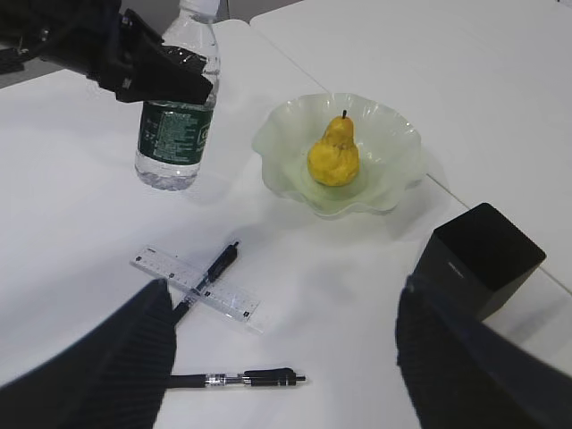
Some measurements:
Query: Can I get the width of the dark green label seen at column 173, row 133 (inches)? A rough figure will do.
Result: I'd put it at 2 inches.
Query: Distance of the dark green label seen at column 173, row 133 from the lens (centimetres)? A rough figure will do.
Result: Roughly 37 centimetres.
